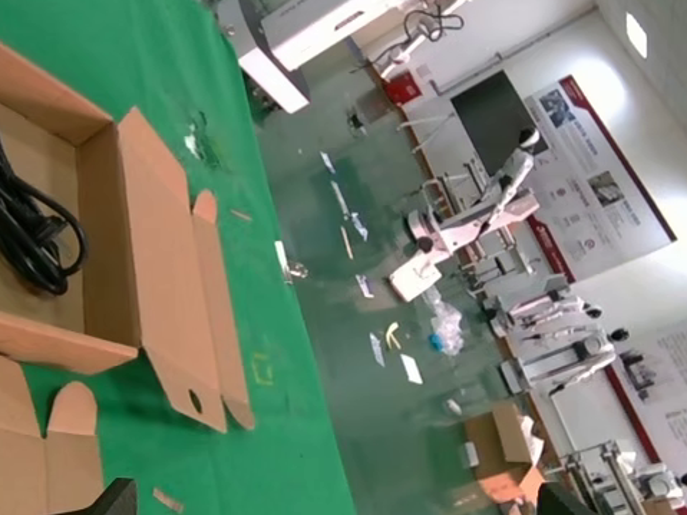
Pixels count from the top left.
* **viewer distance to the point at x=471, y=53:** 7100 millimeters
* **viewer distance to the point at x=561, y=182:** 6812 millimeters
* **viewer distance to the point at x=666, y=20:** 6064 millimeters
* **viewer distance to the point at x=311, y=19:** 3060 millimeters
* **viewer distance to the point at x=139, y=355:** 497 millimeters
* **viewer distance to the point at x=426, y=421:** 3787 millimeters
